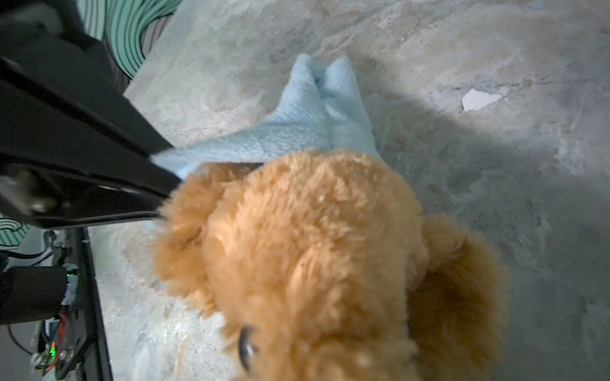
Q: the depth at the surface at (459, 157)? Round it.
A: Maybe 14 centimeters.
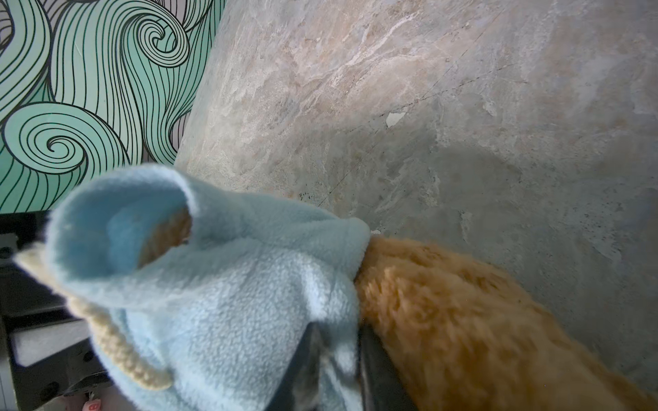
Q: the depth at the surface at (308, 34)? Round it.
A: Maybe 35 centimeters.
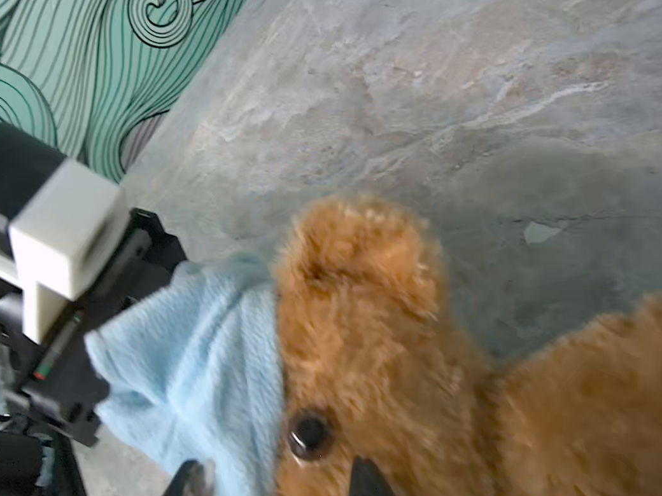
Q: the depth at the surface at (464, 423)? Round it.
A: Maybe 15 centimeters.
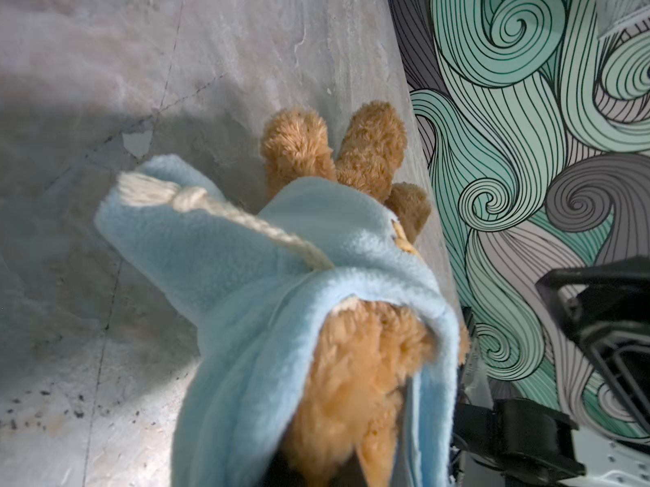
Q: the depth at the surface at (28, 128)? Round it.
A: Maybe 13 centimeters.
